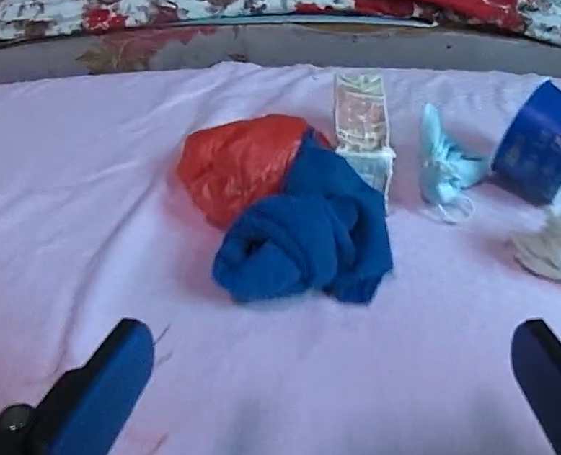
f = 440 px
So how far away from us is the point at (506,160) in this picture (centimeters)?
About 26.5 centimeters.
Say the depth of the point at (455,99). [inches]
About 15.2 inches.
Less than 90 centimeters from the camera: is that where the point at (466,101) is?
Yes.
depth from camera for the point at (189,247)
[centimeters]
About 26.2 centimeters.
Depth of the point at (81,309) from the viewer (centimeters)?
About 22.8 centimeters.
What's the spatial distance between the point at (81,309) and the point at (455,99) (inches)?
About 14.3 inches.
